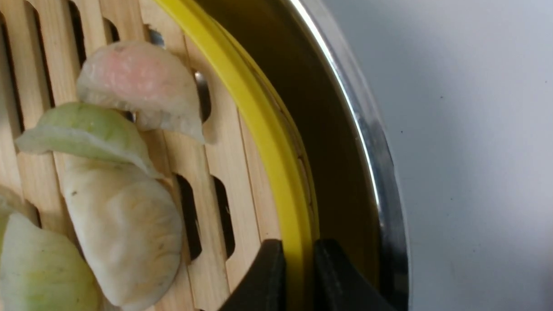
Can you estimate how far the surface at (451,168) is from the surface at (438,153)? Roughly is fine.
1 cm
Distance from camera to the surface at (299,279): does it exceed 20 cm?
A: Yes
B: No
B
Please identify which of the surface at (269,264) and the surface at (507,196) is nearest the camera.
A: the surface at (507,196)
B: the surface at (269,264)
B
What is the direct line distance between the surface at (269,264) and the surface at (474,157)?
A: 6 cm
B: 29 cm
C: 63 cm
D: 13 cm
D
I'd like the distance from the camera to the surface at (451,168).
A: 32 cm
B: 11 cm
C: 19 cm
C
